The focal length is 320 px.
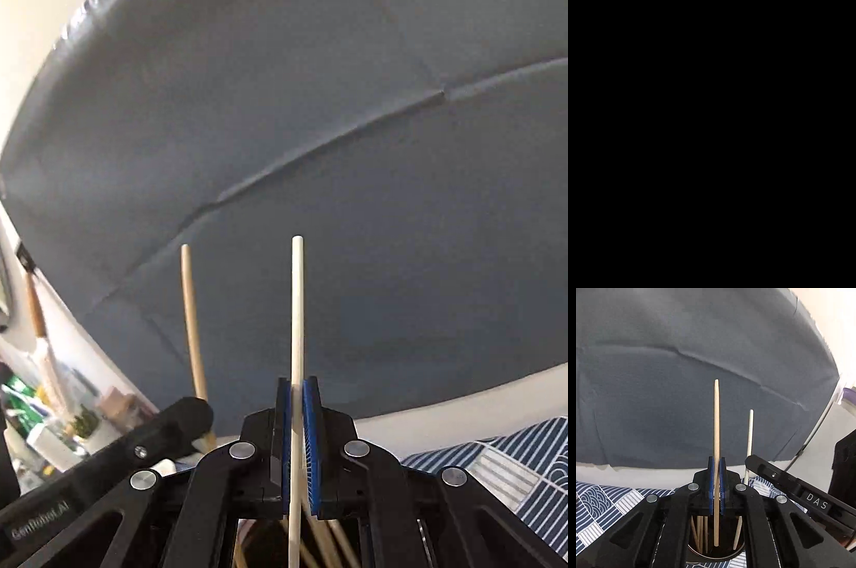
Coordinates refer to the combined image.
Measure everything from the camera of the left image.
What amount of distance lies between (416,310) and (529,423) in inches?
7.36

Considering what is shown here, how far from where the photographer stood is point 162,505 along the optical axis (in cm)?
6.1

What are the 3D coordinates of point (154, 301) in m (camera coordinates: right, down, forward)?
(-0.160, 0.020, 0.371)

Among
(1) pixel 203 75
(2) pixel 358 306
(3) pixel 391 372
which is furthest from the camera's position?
(3) pixel 391 372

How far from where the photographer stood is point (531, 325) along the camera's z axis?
9.56 inches

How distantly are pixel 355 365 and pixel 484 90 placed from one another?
29.4 cm

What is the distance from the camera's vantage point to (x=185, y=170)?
266 millimetres

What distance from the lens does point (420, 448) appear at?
11.94 inches

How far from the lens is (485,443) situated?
0.255m

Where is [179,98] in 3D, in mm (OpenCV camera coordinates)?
(-90, -163, 232)

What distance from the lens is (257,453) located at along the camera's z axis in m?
0.076

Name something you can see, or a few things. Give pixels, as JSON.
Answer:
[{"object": "white chopstick", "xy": [297, 326]}]

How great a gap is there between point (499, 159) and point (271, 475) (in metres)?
0.246

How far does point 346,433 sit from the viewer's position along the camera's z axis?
88 mm

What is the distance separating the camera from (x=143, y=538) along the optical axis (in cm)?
4.8

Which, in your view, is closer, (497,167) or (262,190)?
(497,167)

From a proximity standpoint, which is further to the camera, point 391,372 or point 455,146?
point 391,372

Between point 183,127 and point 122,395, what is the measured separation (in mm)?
491
